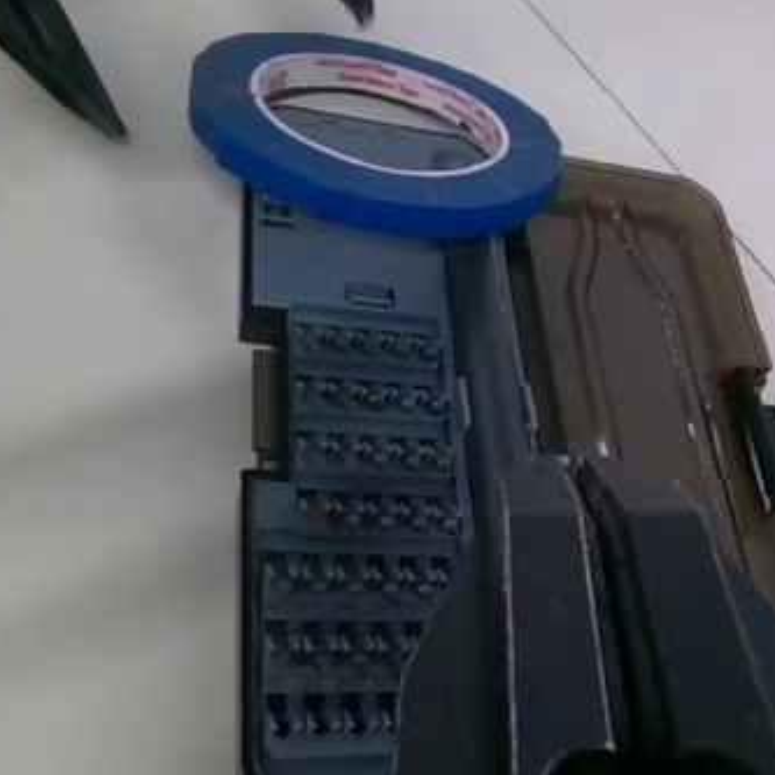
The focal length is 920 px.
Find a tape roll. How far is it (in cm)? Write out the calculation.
Location: (247, 70)
Edge pixels: (192, 92), (558, 183)
Size in pixels = sqrt((558 - 192)^2 + (183 - 92)^2) = 377 px
True size ≈ 10.5 cm
Depth = focal length * true size / size in pixels = 920 * 10.5 / 377 = 25.6 cm
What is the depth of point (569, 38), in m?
0.398
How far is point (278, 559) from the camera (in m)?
0.211
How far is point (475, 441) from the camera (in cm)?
23.9
